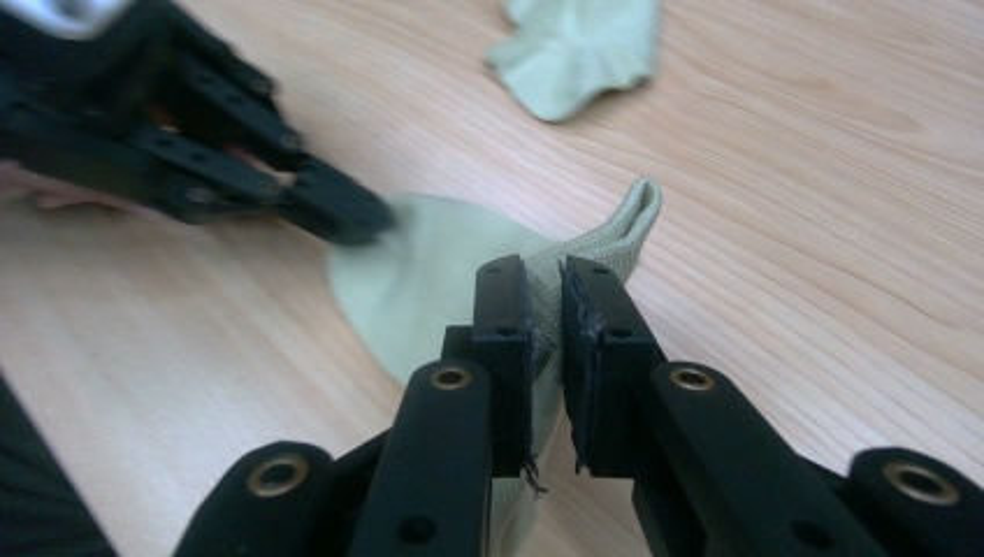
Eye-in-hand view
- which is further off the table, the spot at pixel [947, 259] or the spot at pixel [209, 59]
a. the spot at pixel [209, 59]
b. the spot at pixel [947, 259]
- a
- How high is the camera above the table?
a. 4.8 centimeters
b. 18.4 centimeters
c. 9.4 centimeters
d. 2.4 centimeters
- b
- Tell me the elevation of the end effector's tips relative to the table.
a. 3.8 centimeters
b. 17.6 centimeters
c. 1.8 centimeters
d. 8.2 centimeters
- d
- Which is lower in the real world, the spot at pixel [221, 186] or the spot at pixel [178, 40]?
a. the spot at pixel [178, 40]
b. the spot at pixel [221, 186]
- b
